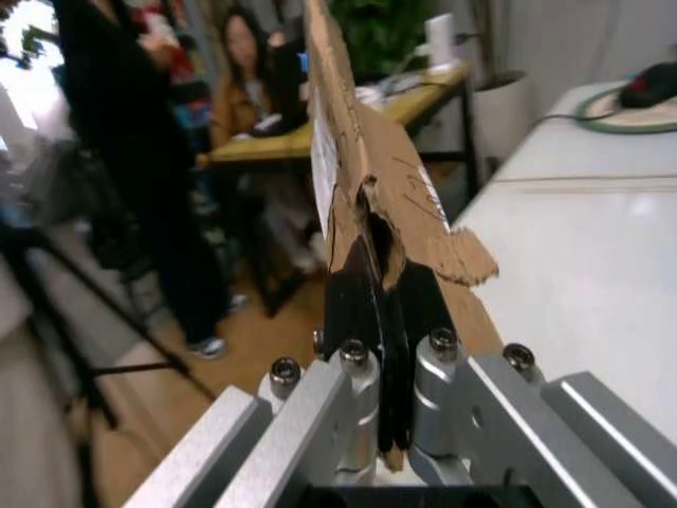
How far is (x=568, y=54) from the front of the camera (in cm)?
200.9

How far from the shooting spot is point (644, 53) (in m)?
1.797

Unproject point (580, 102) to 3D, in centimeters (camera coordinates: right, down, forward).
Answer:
(46.2, -21.3, 64.4)

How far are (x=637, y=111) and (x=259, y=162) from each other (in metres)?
1.159

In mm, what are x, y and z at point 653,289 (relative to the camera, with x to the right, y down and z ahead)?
(265, 24, 284)

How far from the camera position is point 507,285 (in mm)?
340

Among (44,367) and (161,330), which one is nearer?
(44,367)

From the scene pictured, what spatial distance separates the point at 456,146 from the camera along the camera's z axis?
105.44 inches

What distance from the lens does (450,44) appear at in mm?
1381

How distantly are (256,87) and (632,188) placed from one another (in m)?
1.765

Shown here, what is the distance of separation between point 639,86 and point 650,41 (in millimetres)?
1784

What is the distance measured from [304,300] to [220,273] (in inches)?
18.38

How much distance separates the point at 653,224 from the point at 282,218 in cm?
157.3

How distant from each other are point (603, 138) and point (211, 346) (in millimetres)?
1685

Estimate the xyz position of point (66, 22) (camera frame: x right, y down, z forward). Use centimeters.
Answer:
(-94.4, -59.8, 118.2)

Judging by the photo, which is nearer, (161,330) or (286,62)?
(286,62)

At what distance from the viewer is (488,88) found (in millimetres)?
2018

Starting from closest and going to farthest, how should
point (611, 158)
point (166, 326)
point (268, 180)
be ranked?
1. point (611, 158)
2. point (268, 180)
3. point (166, 326)

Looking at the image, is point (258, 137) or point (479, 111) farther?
point (479, 111)

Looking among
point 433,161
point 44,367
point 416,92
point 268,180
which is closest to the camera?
point 44,367

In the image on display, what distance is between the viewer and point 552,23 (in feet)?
6.589

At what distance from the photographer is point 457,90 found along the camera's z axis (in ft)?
4.471

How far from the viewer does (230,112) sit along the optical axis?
6.037 feet
